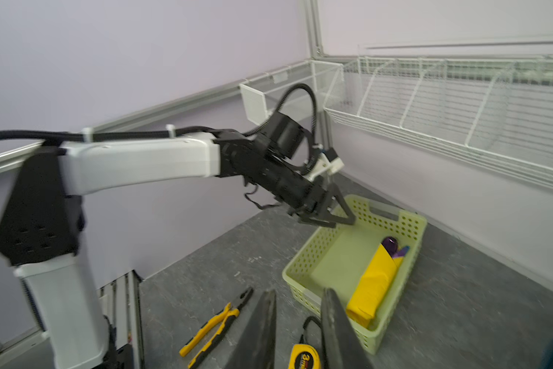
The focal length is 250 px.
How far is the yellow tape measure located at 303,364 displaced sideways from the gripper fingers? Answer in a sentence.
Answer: To line the gripper up with the yellow tape measure located at 303,364, it needs to move 0.5 inches to the right.
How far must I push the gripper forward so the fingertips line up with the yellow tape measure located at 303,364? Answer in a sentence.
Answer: In the gripper's forward direction, the gap from the tips to the yellow tape measure located at 303,364 measures 6.8 inches.
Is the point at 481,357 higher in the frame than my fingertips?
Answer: No.
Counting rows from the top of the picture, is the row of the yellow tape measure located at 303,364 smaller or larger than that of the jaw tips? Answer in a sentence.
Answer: The row number is larger for the yellow tape measure located at 303,364.
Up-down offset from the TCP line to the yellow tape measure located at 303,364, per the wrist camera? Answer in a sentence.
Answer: In the wrist camera image, the vertical offset of the yellow tape measure located at 303,364 from the gripper's pointing line is 15.7 inches down.
